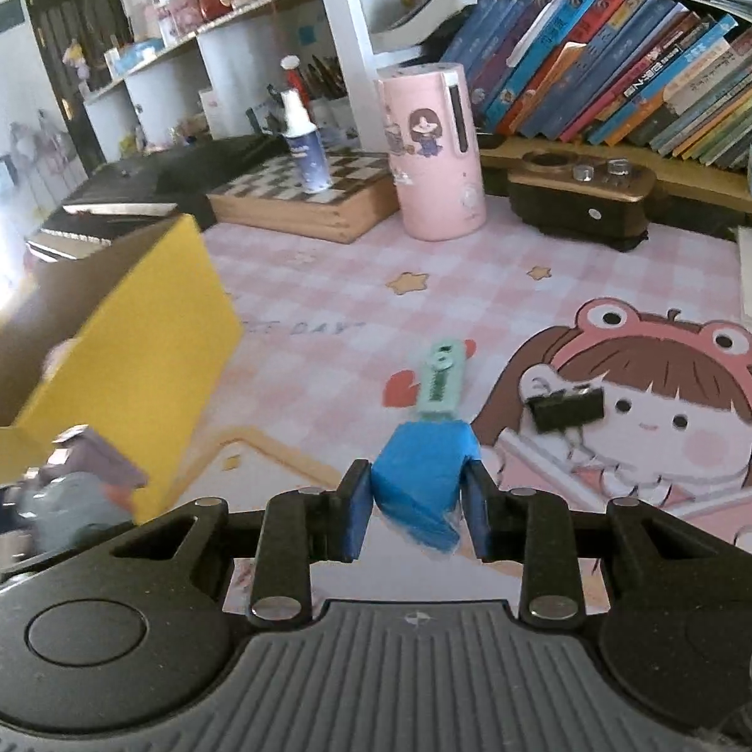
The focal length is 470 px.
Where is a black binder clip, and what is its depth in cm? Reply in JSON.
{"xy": [564, 414], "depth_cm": 24.9}
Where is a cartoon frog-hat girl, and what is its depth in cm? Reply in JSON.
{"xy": [652, 371], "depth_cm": 27.2}
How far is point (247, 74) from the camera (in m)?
0.758
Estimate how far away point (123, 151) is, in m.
1.119
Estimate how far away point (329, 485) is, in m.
0.258
